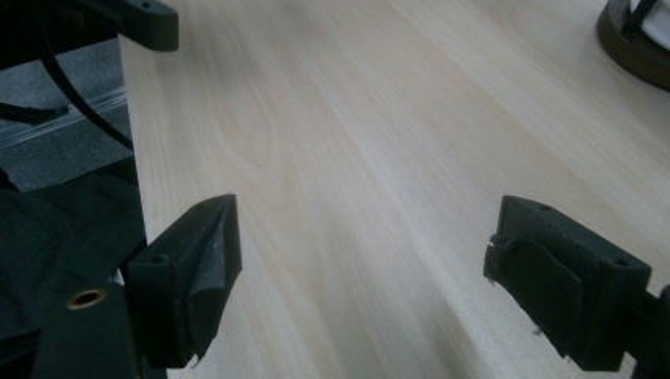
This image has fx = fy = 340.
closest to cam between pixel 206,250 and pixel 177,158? Pixel 206,250
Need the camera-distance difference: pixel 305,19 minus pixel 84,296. 7.2 inches
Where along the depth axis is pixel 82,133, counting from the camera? 40.3 inches
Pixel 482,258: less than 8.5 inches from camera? Yep
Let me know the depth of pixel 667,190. 5.8 inches
